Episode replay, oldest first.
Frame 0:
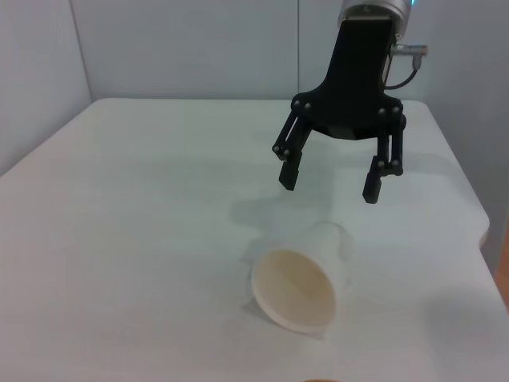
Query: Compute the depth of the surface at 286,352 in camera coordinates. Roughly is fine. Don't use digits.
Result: Thirty-seven centimetres
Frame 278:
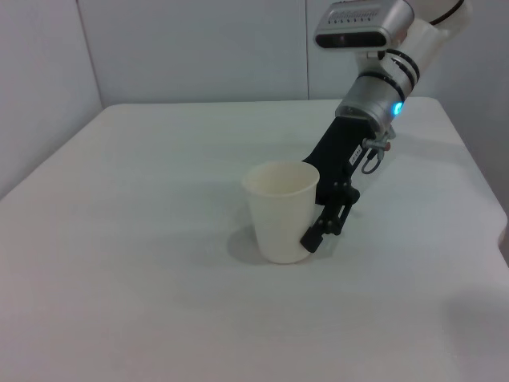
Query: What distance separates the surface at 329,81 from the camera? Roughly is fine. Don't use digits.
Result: Eighty-six centimetres
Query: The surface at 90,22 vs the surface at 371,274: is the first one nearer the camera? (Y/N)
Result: N
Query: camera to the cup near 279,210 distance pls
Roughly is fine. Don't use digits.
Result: Forty-three centimetres
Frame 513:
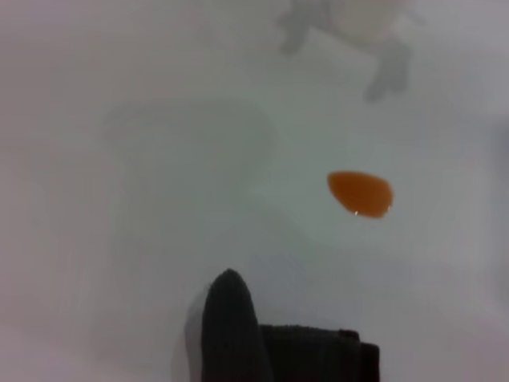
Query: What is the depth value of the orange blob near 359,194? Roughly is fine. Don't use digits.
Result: Thirty centimetres
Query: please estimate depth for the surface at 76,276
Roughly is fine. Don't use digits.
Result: Twenty-four centimetres
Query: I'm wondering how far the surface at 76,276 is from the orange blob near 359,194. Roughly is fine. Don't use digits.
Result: Seventeen centimetres
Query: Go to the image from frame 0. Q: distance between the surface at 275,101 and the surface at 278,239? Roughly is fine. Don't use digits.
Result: Forty-four centimetres
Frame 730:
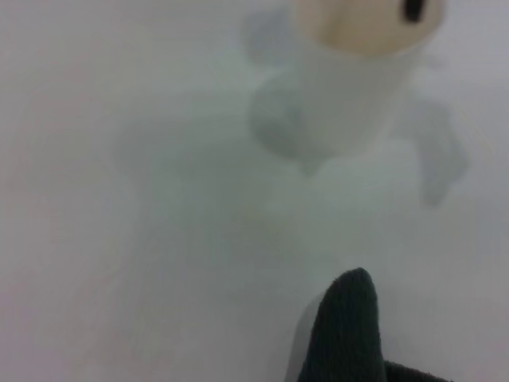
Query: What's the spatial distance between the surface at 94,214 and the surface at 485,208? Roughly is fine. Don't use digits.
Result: Twenty-one centimetres
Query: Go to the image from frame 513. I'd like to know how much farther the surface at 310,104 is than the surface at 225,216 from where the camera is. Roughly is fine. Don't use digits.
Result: Six centimetres
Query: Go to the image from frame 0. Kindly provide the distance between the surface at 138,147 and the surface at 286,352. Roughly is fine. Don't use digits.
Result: Forty-four centimetres
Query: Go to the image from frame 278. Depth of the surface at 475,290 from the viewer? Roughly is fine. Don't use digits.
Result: Forty-two centimetres
